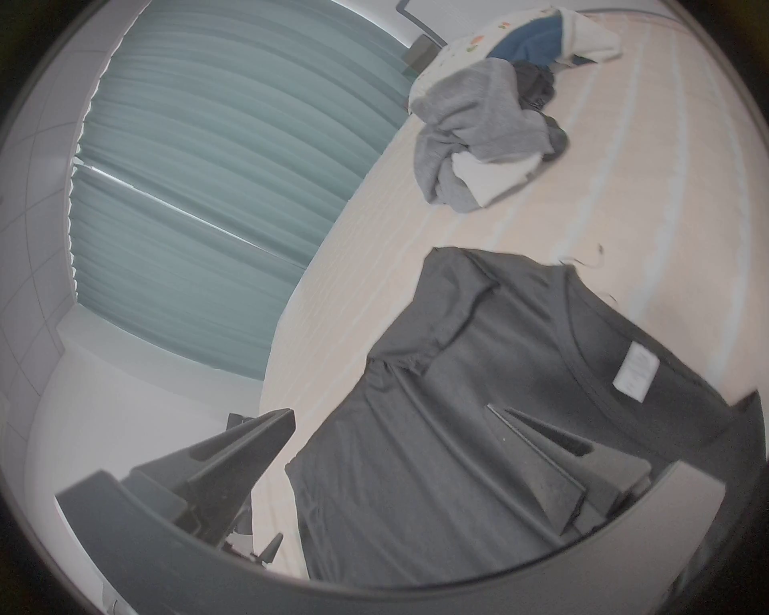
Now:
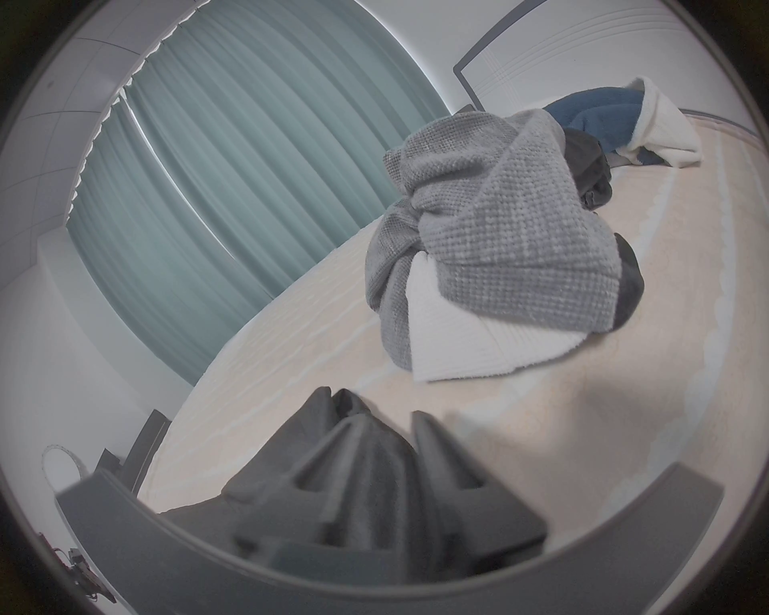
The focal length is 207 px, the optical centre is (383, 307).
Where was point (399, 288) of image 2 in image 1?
[451, 173]
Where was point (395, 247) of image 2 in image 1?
[439, 154]
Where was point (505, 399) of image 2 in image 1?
[523, 195]
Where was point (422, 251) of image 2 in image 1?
[454, 152]
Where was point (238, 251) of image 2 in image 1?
[256, 239]
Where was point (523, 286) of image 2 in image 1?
[510, 142]
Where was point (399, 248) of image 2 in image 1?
[442, 154]
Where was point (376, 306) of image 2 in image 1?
[434, 197]
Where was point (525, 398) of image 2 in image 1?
[531, 191]
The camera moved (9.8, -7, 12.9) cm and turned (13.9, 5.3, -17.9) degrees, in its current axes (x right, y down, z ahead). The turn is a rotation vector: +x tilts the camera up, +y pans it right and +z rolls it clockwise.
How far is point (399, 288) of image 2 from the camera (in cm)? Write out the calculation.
Same point in image 1: (451, 173)
Lens distortion: too large to triangulate
Depth ≈ 16.1 cm
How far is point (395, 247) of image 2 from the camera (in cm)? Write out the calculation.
Same point in image 1: (439, 154)
Lens distortion: too large to triangulate
Depth ≈ 17.3 cm
